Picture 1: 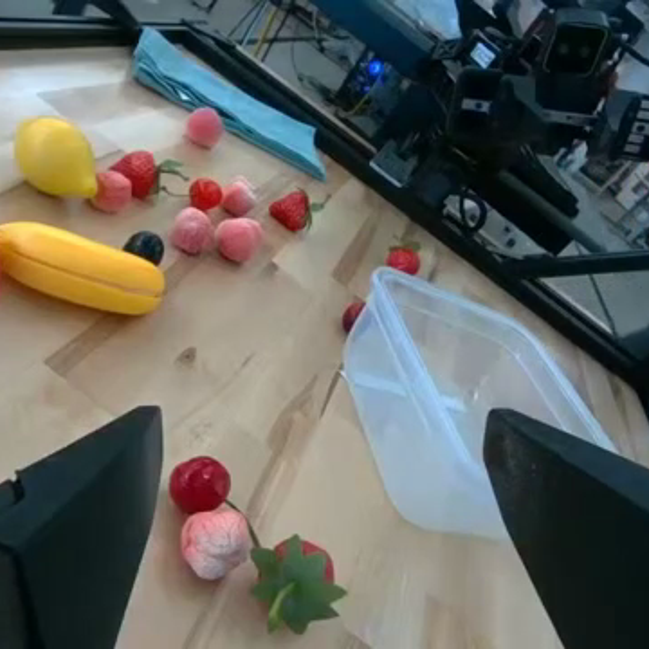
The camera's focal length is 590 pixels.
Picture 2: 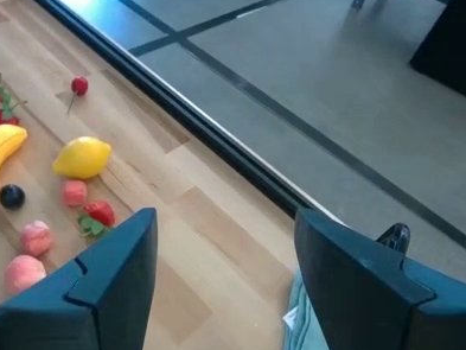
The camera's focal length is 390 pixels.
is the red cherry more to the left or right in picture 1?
left
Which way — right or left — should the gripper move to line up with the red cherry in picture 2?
left
